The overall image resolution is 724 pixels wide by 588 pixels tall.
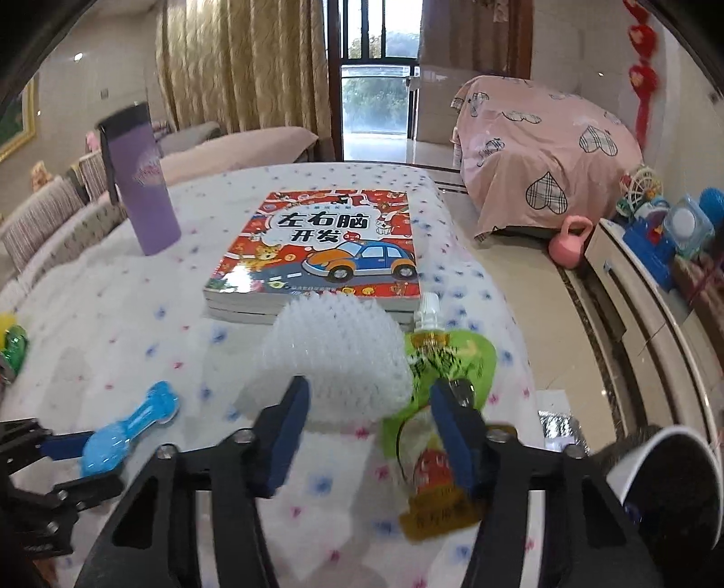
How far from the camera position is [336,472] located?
0.127m

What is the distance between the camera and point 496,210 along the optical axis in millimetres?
1036

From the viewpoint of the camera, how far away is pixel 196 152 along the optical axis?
4.158 feet

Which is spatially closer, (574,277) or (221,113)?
(574,277)

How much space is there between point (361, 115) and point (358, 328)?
3582 mm

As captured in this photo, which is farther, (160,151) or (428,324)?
(160,151)

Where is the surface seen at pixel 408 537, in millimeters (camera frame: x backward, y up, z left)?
(-96, -104, -18)

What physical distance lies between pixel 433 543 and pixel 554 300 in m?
1.082

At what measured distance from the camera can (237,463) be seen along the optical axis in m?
0.062

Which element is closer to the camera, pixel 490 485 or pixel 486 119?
pixel 490 485

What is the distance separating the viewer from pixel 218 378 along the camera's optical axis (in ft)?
0.533

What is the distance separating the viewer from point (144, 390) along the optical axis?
0.492 ft

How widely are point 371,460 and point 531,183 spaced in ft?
3.946

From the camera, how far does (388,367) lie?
122 mm

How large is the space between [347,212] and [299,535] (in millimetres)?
258

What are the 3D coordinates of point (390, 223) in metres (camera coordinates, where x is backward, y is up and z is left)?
(-0.245, 0.080, -0.020)

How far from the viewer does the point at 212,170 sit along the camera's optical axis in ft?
3.460
